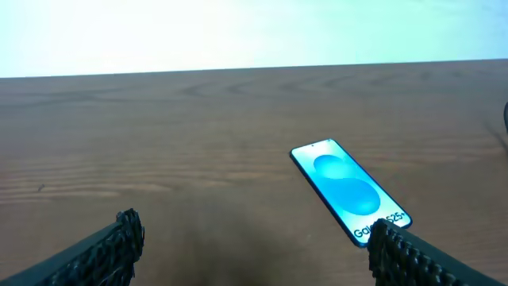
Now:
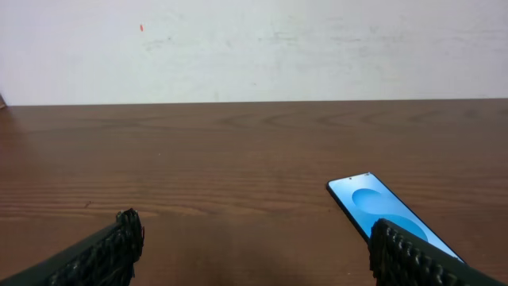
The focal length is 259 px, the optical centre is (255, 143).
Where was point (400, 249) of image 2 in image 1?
on the gripper
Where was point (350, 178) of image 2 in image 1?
[312, 145]
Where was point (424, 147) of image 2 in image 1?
[380, 111]
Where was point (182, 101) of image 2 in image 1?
[139, 69]
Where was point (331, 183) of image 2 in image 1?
[294, 151]
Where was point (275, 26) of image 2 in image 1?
out of view
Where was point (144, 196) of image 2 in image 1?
[104, 175]
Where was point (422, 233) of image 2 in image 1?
[376, 194]
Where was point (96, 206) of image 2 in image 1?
[50, 190]
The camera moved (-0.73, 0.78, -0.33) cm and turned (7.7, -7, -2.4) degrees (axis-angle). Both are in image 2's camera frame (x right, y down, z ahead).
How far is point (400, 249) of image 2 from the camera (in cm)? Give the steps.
Same point in image 1: it moves with the camera, so can't triangulate
Estimated depth ≈ 8.2 cm
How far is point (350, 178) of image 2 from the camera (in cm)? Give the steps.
Same point in image 1: (312, 145)
Lens distortion: small
Corrected for the turn = (312, 145) rotated by (-7.7, 7, 2.4) degrees = (346, 184)
Parallax in y = 184 − 178 = 6 px, too small to triangulate
Estimated depth ≈ 36.5 cm
